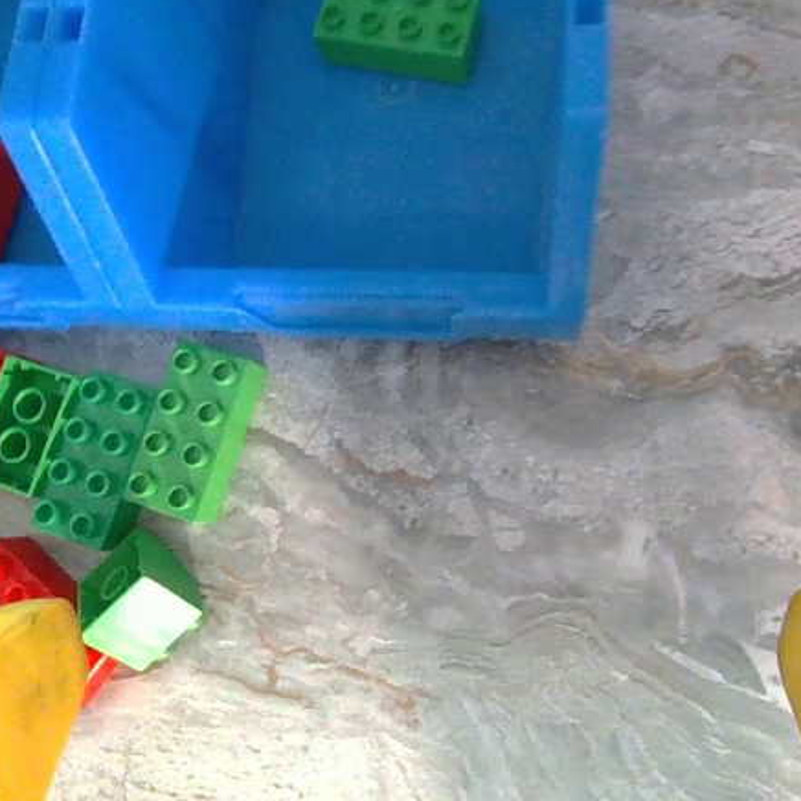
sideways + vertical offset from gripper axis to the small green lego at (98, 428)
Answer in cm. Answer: You'd move 12.5 cm left and 6.8 cm down.
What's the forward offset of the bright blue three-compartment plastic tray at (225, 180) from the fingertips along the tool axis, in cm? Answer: Still 22.2 cm.
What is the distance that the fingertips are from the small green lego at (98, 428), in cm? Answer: 21.8 cm away.
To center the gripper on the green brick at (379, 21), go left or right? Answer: The green brick at (379, 21)? left.
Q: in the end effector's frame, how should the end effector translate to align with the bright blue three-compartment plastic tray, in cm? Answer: Go 8.0 cm left and 1.5 cm up.
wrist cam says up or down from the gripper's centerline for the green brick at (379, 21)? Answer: Up from the camera's view.
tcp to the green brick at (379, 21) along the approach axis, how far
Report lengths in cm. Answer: The green brick at (379, 21): 24.5 cm.
